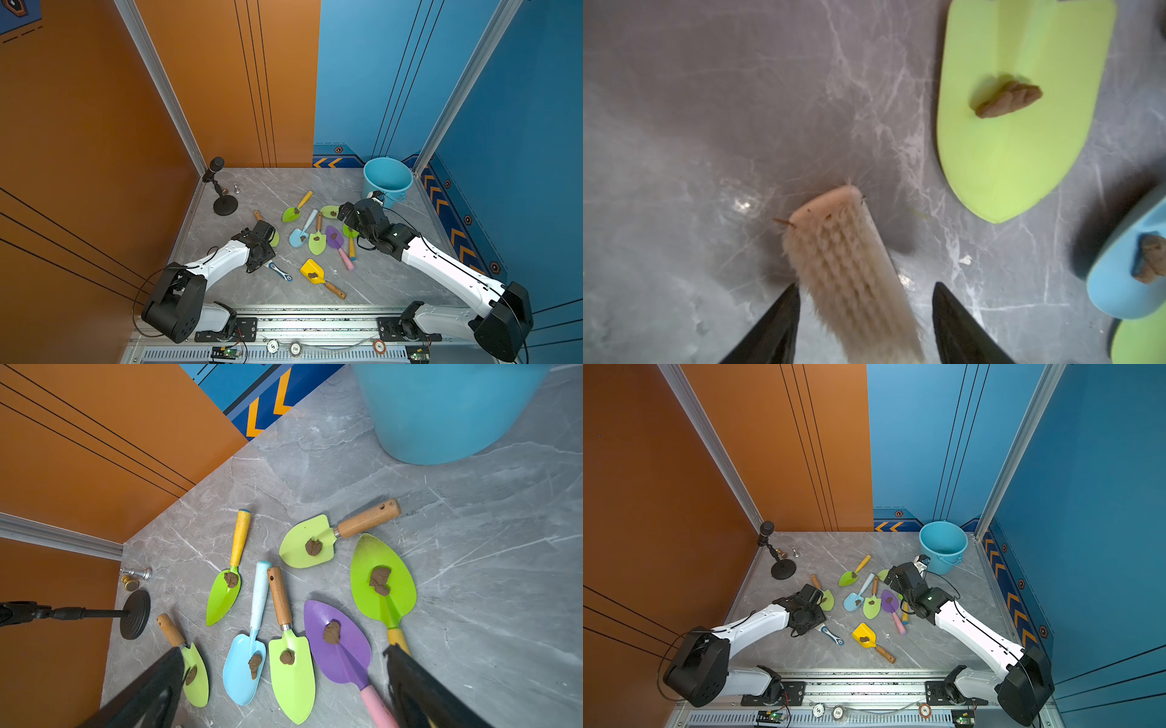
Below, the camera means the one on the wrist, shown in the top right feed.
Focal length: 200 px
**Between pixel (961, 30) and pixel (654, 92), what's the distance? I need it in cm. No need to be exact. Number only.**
12

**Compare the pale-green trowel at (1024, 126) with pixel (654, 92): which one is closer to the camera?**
pixel (654, 92)

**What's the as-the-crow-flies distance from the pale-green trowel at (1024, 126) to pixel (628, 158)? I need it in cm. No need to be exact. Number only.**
17

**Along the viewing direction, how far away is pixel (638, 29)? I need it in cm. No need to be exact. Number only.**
7

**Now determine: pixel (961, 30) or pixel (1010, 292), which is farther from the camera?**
pixel (1010, 292)

